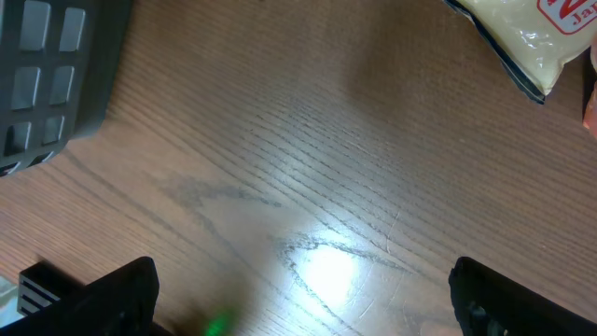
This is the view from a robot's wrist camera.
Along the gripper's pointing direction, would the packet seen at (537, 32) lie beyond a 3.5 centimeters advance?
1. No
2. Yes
2.
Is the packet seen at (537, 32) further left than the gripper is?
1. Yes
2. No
2.
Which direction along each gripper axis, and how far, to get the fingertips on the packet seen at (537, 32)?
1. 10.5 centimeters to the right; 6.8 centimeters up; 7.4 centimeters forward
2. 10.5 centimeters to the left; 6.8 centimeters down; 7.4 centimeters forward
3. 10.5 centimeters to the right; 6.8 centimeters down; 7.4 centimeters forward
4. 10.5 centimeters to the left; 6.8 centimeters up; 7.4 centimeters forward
1.
